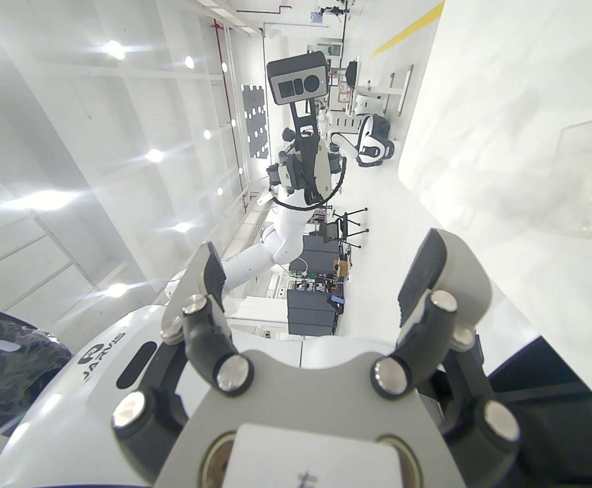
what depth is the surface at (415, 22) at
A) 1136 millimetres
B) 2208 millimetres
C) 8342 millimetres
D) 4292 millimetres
B
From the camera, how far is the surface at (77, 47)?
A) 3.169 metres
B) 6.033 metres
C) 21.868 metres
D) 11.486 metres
A
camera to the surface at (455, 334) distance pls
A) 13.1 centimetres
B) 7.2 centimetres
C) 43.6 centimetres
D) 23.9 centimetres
B
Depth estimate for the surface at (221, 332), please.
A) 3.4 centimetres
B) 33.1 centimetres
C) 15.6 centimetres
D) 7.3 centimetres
D
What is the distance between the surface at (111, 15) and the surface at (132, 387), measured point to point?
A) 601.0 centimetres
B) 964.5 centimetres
A
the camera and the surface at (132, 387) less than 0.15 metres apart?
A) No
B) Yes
A
